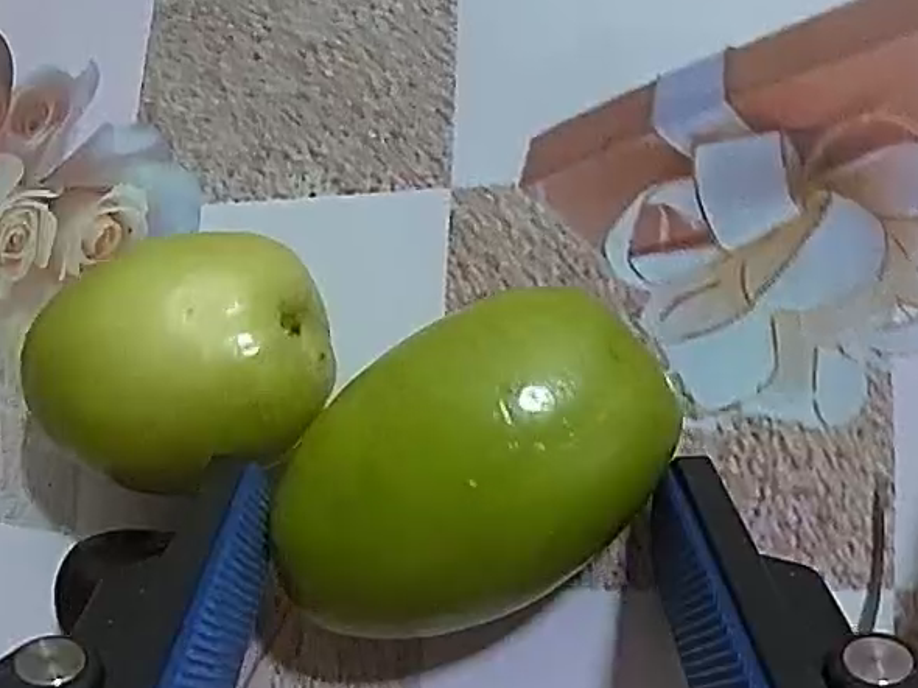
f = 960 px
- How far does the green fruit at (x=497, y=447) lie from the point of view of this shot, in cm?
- It's 10.6 cm away.
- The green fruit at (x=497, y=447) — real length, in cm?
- 5.5 cm.
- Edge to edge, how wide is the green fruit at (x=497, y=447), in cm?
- 3.5 cm, roughly.
